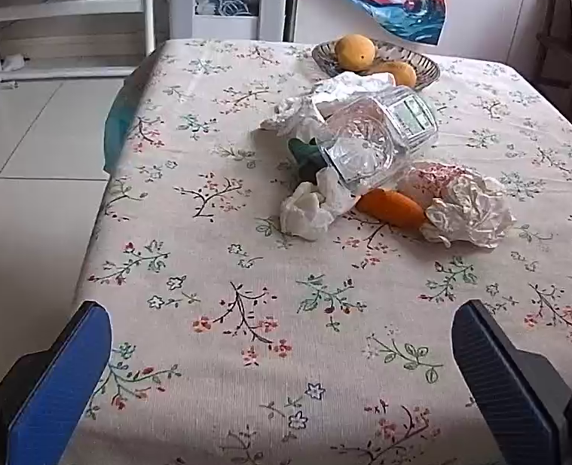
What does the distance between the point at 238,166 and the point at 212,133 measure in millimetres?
52

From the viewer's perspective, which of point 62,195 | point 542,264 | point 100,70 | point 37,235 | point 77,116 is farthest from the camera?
point 100,70

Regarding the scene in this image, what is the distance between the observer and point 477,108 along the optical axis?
19.04 inches

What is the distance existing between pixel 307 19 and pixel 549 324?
4.152ft

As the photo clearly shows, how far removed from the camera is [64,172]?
1.027 meters

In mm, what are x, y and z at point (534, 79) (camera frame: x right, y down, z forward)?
(894, -522, 1423)

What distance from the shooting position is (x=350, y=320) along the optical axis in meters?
0.256

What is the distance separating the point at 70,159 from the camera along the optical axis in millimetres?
1066

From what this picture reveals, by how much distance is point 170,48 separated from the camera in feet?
1.701

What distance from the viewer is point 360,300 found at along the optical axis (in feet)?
0.882

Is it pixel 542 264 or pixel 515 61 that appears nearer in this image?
pixel 542 264

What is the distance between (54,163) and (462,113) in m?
0.963

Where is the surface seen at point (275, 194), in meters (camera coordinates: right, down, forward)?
(-0.008, -0.028, 0.337)

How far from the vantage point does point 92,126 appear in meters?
1.178

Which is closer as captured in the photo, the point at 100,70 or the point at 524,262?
the point at 524,262

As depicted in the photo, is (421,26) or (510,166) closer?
(510,166)

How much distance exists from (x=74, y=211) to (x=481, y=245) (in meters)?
0.860

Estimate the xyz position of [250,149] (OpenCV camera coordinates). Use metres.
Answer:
(-0.029, -0.068, 0.379)

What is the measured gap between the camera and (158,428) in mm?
197

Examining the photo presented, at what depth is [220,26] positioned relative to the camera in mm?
1294

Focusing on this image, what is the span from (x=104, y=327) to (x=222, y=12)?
1.366 metres

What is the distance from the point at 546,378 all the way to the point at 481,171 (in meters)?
0.345

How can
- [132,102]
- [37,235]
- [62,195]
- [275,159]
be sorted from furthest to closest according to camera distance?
[62,195] > [37,235] > [132,102] > [275,159]
